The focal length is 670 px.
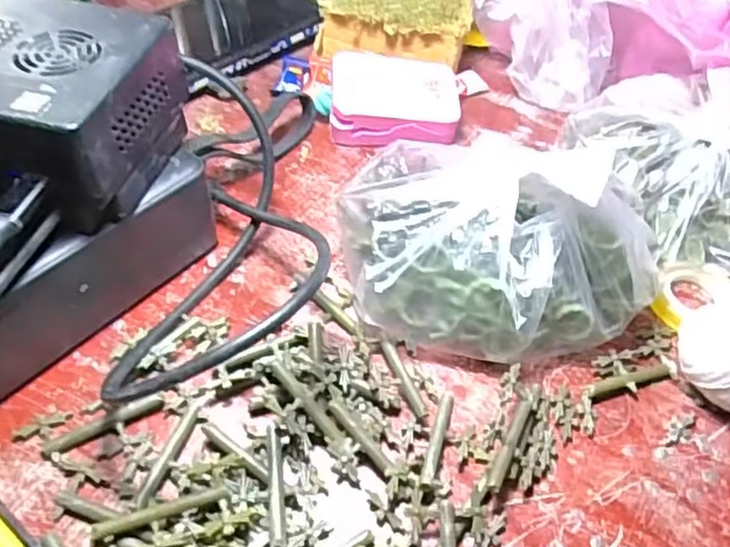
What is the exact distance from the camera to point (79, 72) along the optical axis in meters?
0.24

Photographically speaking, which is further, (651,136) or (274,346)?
(651,136)

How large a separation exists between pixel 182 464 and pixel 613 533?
0.527ft

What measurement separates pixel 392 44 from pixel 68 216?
0.750 feet

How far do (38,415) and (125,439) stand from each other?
37mm

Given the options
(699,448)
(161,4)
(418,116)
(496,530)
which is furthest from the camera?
(161,4)

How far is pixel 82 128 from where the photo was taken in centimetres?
23.0

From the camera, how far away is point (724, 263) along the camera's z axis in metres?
0.31

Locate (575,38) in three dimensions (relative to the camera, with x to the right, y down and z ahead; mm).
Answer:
(122, -137, 380)

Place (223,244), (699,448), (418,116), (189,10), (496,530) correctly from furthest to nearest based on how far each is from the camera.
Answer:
(189,10), (418,116), (223,244), (699,448), (496,530)

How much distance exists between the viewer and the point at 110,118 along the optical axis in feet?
0.80

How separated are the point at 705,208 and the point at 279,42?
26.7cm

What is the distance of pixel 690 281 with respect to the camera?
32.0cm

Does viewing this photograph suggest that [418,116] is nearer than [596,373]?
No

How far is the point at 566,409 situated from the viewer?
270mm

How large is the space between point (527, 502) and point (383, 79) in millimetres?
240

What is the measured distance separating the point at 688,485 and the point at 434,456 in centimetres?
10.1

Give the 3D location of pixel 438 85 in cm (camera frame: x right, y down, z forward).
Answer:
(4.2, -10.7, 37.9)

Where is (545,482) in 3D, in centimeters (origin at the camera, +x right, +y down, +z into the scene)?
(7.0, 8.1, 25.3)

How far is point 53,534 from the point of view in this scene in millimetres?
237

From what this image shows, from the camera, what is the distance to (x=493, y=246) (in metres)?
0.26

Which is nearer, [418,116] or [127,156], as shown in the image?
[127,156]

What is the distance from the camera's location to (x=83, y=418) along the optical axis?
0.875 feet
